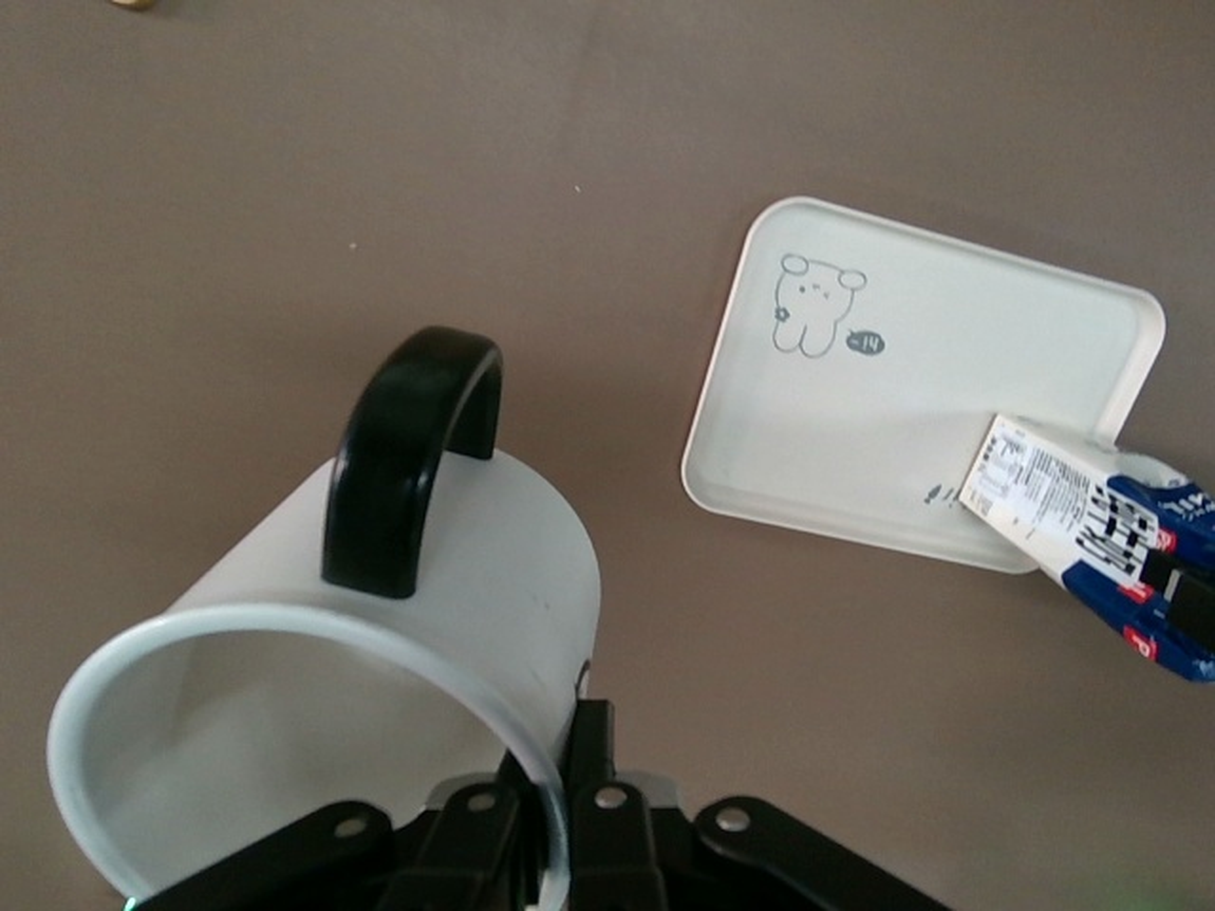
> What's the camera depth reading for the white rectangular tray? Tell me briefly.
From the lens, the white rectangular tray is about 50.6 centimeters away.
